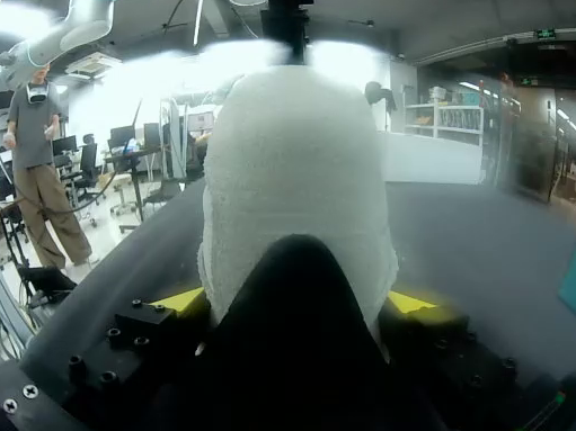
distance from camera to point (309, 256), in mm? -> 73 mm
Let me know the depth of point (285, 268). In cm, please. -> 7.1 cm
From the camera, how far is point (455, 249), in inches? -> 7.3 in
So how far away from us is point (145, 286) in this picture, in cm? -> 14.7 cm
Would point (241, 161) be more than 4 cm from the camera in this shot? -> Yes
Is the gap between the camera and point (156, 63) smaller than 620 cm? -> Yes
